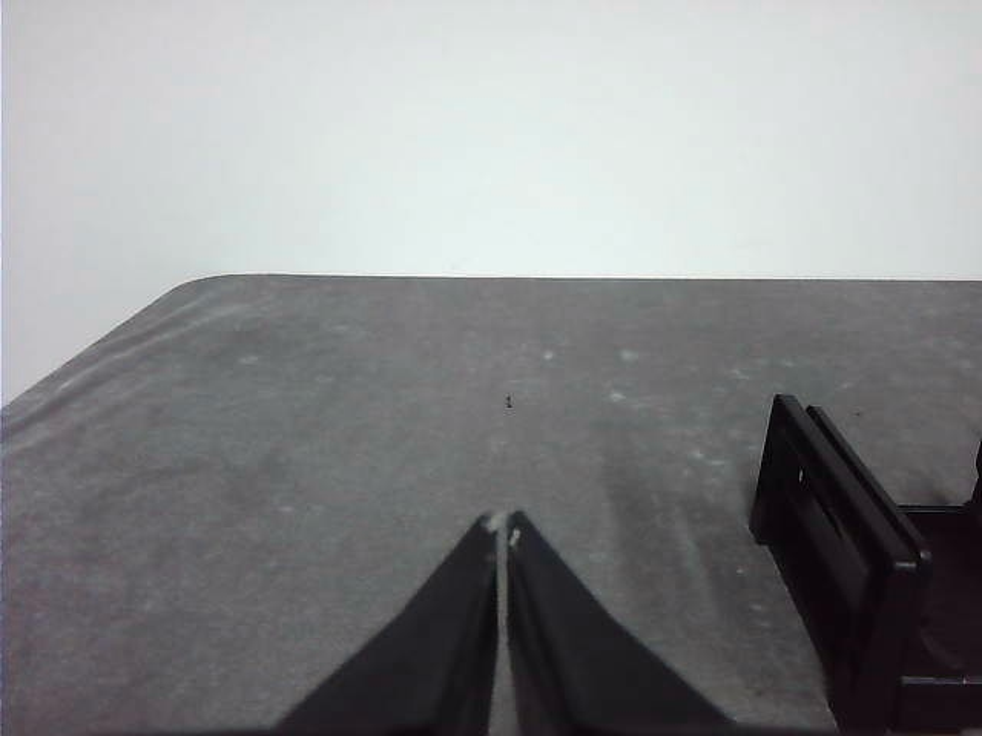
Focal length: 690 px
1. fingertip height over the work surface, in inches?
6.0 inches.
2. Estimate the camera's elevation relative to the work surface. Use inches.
9.1 inches.
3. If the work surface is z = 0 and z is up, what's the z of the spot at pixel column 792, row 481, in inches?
2.0 inches.
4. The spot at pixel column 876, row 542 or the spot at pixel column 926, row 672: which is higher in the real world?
The spot at pixel column 876, row 542.
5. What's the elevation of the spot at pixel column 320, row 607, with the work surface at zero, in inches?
0.0 inches.
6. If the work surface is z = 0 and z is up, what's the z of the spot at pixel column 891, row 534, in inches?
3.1 inches.
